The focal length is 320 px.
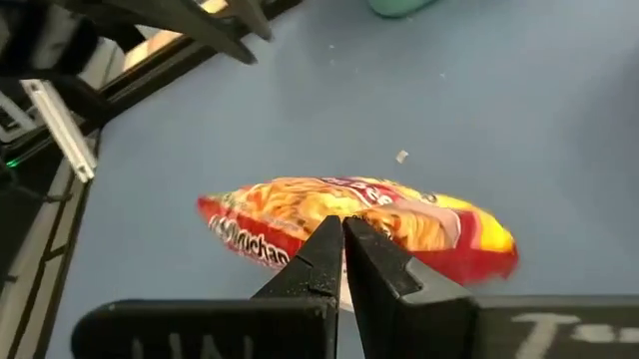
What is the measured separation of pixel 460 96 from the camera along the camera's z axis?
0.802 feet

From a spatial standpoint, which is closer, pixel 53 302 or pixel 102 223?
pixel 53 302

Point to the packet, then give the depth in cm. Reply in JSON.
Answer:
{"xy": [399, 221], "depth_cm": 13.0}

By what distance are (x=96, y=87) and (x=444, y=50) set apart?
47.9 cm

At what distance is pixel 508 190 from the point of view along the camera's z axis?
7.73 inches

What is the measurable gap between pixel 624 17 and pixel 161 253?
0.397 metres

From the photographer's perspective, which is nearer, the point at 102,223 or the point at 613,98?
the point at 613,98

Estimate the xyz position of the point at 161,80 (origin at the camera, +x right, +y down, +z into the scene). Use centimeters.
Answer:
(-21.9, -13.8, 45.6)

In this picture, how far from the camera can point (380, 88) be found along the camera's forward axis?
0.284 meters

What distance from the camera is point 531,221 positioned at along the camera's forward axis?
183 millimetres

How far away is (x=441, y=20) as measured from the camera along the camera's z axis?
29.4 centimetres

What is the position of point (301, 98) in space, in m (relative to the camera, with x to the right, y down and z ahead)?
(-0.017, -0.079, 0.322)

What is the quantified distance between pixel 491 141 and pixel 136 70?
1.565ft

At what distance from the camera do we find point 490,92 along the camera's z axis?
23.6 cm

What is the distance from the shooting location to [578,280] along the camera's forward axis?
0.161 meters

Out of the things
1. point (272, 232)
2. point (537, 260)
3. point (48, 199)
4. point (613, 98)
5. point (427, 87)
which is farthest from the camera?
point (48, 199)

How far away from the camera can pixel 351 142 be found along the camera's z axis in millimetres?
267

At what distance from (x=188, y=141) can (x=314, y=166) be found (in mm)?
174
